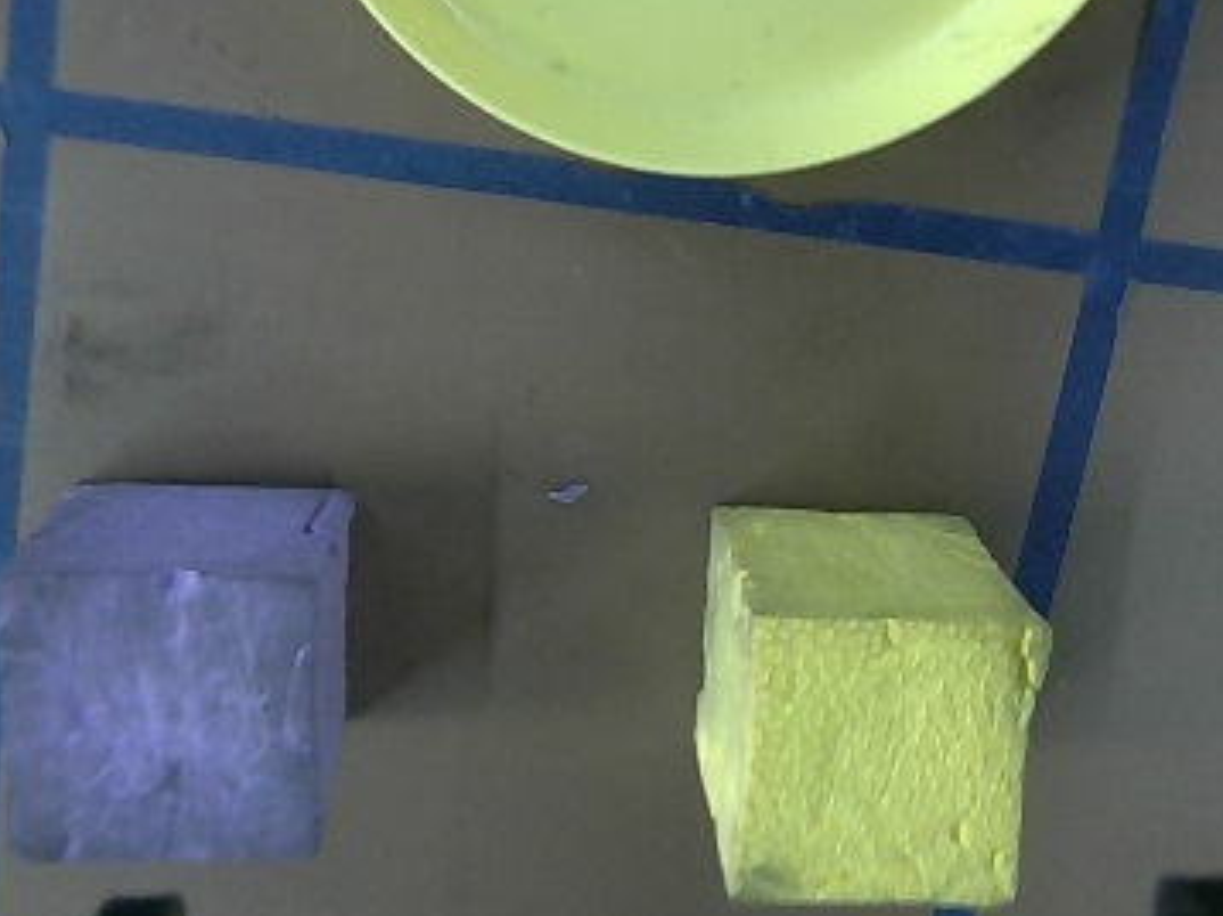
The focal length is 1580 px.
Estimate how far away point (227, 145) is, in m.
0.336
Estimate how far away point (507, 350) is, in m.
0.349
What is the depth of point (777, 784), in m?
0.306
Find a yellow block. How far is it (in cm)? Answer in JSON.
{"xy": [872, 702], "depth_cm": 30.4}
